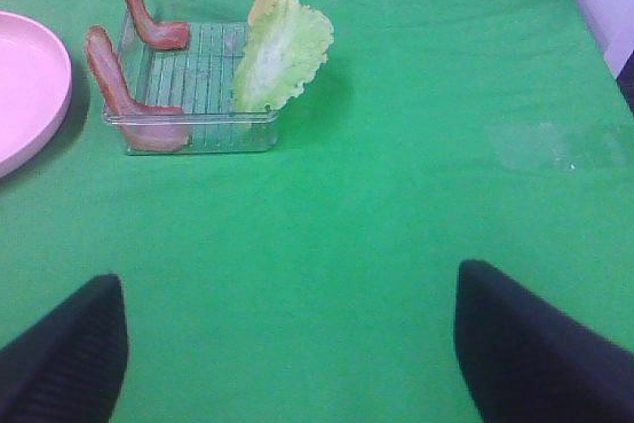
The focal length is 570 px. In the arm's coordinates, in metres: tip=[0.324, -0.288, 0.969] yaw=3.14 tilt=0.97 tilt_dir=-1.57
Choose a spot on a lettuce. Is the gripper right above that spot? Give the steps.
Lettuce: pixel (283, 52)
Spot straight below the gripper: below the image
Error right in the image ~ 0.009 m
Error up in the image ~ 0.278 m
Image right, in the arm's axes = (cos(yaw), sin(yaw)) = (cos(3.14), sin(3.14)) = (-1.000, 0.002)
Image up, in the arm's axes = (-sin(yaw), cos(yaw)) = (-0.002, -1.000)
Move = error right * image right + error up * image up = 0.009 * (-1.000, 0.002) + 0.278 * (-0.002, -1.000) = (-0.010, -0.278) m
Target = tip + move = (0.324, -0.288) + (-0.010, -0.278) = (0.314, -0.566) m
Length of the move = sqrt((-0.010)**2 + (-0.278)**2) = 0.278 m
Lined up (within 0.02 m)? 0.278 >= 0.02, so no
